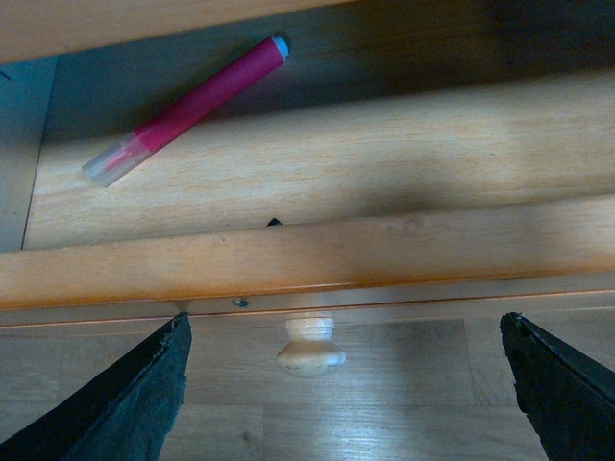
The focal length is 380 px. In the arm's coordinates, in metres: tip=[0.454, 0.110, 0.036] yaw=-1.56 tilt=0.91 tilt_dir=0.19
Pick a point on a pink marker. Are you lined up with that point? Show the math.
Pink marker: at (186, 107)
Going straight down, the gripper lands at: (338, 320)
Gap right in the picture ≈ -0.089 m
Gap up in the picture ≈ 0.125 m
Picture right, in the arm's axes = (cos(yaw), sin(yaw)) = (cos(-1.56), sin(-1.56)) = (0.011, -1.000)
Picture up, in the arm's axes = (-sin(yaw), cos(yaw)) = (1.000, 0.011)
Move = gap right × picture right + gap up × picture up = -0.089 × (0.011, -1.000) + 0.125 × (1.000, 0.011) = (0.124, 0.090) m
New position = tip + move = (0.454, 0.110) + (0.124, 0.090) = (0.578, 0.200) m
Length of the move = √(0.124² + 0.090²) = 0.153 m
Lined up (within 0.02 m)? 0.153 ≥ 0.02, so no
